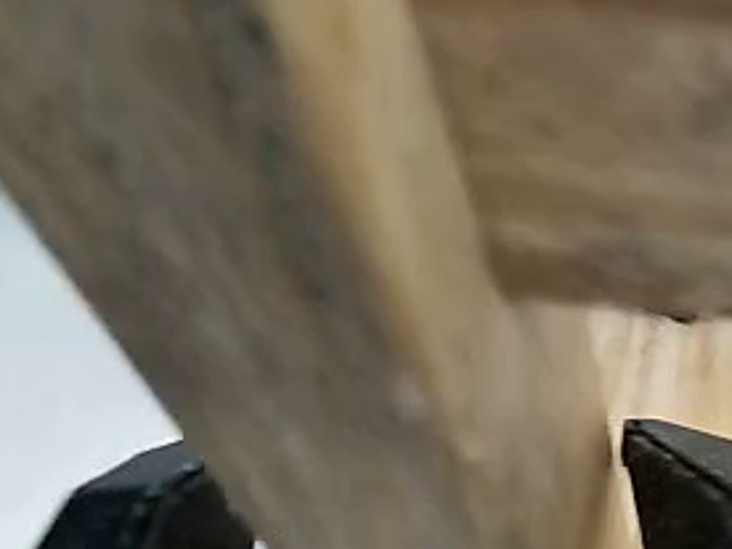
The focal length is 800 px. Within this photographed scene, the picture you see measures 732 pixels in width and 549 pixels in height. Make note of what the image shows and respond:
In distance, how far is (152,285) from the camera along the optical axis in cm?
5.7

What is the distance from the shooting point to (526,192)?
0.186 ft

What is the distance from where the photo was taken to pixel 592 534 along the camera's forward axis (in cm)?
8.4

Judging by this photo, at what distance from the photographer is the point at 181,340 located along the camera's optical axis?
2.30 inches

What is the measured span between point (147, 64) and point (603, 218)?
3.0cm

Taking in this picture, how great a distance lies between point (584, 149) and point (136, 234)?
1.17 inches

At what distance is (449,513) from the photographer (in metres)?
0.06

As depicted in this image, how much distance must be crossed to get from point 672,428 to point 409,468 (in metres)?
0.05

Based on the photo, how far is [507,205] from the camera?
5.8cm

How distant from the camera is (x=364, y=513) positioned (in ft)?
0.20

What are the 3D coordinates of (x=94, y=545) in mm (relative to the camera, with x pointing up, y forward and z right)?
(-23, 66, -23)

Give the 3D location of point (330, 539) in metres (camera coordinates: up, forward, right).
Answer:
(-0.022, 0.066, -0.003)

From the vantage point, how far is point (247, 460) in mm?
63

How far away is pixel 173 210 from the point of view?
0.05 metres

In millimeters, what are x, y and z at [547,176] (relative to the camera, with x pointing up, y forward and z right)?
(6, 56, 12)
